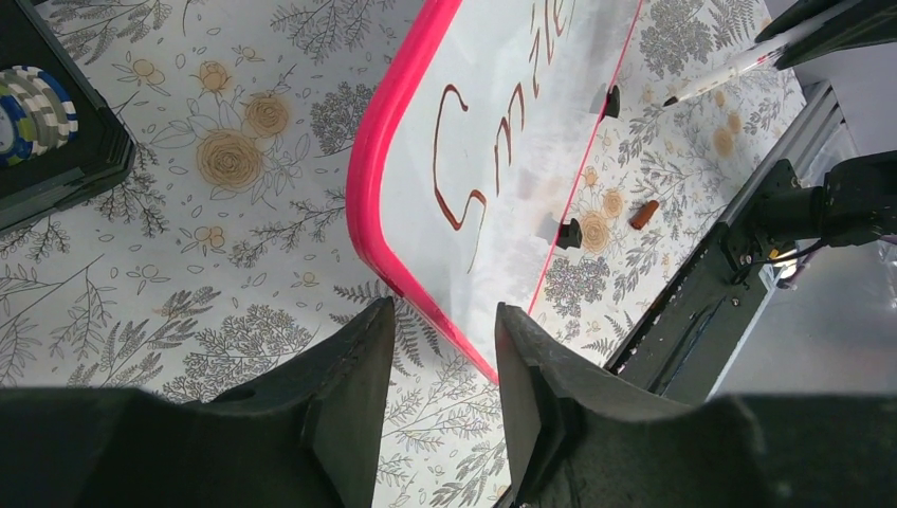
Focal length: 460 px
Question: How should I move, left or right, to get my gripper in line with the flowery cloth at column 176, row 285?
A) left B) right
Answer: A

Question: What distance along the pointing axis separates the jaws from the marker?
A) 0.135 metres B) 0.269 metres
Answer: A

Question: How deep is the flowery cloth at column 176, row 285 relative to the fingertips, in the gripper's pointing direction?
A) 0.179 metres B) 0.085 metres
Answer: B

Question: left or right of the gripper, the marker?
A) right B) left
Answer: A

